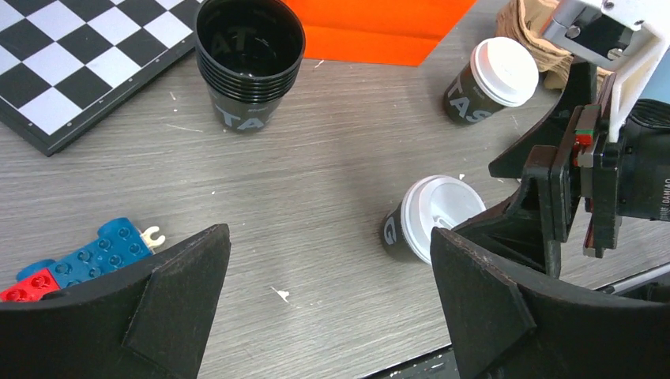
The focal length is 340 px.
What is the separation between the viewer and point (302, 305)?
35.1cm

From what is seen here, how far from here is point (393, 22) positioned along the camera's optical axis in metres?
0.40

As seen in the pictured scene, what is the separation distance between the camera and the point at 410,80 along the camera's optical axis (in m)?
0.48

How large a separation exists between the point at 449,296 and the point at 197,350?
0.299 ft

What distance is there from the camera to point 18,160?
31.1cm

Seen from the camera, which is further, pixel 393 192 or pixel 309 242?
pixel 393 192

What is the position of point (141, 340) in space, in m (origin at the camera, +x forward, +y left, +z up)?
(0.082, 0.047, -0.036)

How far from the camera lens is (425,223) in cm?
30.5

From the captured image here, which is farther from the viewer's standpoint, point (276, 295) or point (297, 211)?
point (297, 211)

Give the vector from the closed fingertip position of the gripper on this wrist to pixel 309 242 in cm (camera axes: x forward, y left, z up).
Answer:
(22.2, 2.5, -3.8)

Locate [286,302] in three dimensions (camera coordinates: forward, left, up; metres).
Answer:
(0.347, 0.049, -0.112)

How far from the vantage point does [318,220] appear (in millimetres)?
383

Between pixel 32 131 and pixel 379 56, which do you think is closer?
pixel 32 131

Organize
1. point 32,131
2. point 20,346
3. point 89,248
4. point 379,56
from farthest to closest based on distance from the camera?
point 379,56 > point 32,131 > point 89,248 > point 20,346

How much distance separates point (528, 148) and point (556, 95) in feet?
1.30

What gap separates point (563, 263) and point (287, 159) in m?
0.41

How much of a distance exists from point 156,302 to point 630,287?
638mm

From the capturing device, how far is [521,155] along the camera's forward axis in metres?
0.28

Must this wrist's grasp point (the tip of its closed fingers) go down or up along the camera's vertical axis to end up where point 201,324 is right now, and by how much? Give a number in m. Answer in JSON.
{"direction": "down", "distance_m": 0.029}

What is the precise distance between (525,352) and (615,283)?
56.1cm

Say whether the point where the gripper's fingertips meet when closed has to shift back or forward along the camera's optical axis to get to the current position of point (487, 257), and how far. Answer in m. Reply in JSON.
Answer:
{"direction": "back", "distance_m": 0.045}

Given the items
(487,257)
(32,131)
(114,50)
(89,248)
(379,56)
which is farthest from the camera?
(379,56)

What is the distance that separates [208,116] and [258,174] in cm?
8.5

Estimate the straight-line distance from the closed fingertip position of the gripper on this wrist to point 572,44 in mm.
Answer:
144

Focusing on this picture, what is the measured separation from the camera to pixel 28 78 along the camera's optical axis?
31.5cm

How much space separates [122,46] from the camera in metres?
0.35

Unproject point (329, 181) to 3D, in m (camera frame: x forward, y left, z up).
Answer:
(0.401, 0.007, 0.012)
